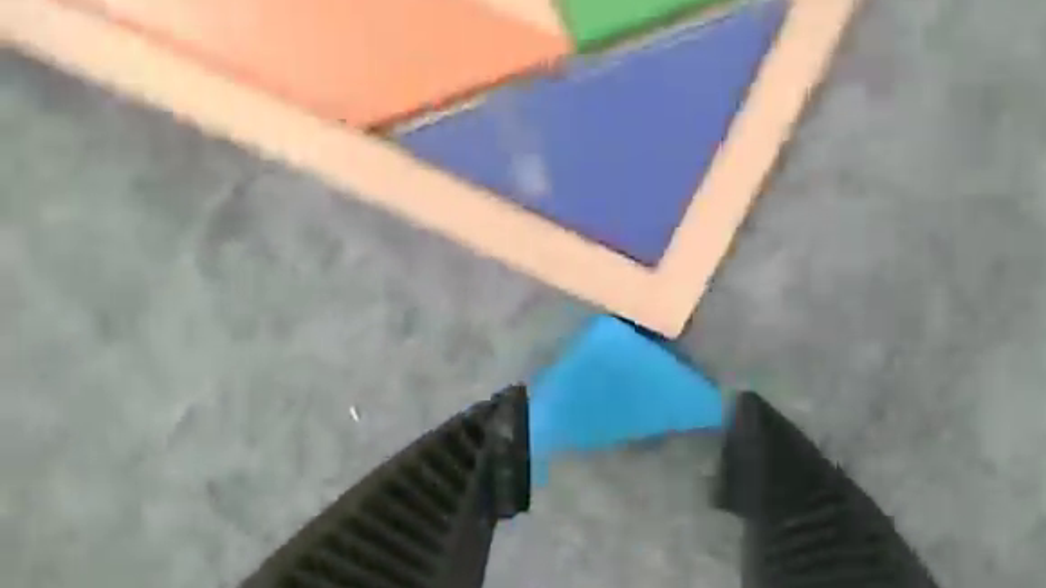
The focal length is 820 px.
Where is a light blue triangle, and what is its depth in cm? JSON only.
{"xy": [623, 379], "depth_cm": 14.7}
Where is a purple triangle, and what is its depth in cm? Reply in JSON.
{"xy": [596, 143], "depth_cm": 13.6}
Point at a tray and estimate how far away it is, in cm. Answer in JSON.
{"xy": [327, 150], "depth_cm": 13.2}
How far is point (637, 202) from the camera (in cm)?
13.9
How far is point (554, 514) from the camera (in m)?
0.161
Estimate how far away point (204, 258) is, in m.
0.142
